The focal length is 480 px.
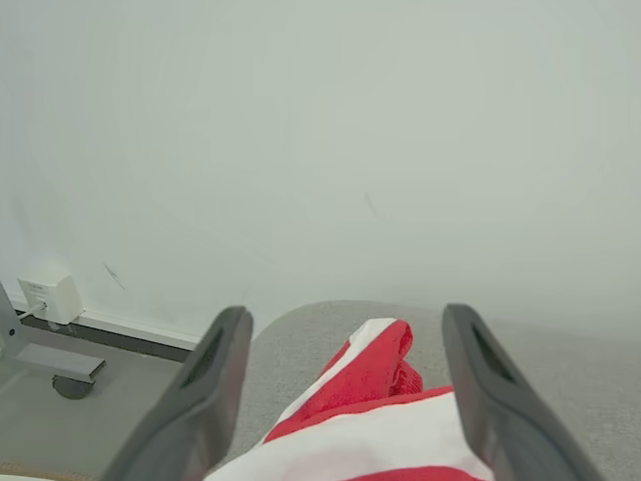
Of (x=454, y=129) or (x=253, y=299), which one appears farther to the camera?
(x=253, y=299)

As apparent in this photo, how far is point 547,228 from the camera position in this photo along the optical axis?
1.680ft

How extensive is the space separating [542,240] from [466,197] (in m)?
0.096

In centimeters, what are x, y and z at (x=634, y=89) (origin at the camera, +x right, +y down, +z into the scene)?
(28.5, -13.7, 42.2)

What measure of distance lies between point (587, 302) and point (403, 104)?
0.306 m

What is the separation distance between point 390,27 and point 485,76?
10.7 centimetres

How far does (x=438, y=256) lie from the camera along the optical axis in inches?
22.92

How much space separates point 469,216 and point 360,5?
253mm

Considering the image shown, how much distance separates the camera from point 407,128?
0.523 meters

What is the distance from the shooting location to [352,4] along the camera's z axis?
48.3 centimetres

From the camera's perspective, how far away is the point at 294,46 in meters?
0.529

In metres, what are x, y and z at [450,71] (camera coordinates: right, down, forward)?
(0.131, -0.169, 0.478)

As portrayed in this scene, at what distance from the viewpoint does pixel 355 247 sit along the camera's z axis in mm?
626

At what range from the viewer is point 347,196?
595mm

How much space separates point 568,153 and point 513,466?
0.471 meters

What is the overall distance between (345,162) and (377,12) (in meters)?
0.168

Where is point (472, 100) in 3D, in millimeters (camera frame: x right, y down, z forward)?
(154, -142, 482)

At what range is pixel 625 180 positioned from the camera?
460mm

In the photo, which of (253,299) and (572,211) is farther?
(253,299)

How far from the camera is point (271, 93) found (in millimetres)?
567
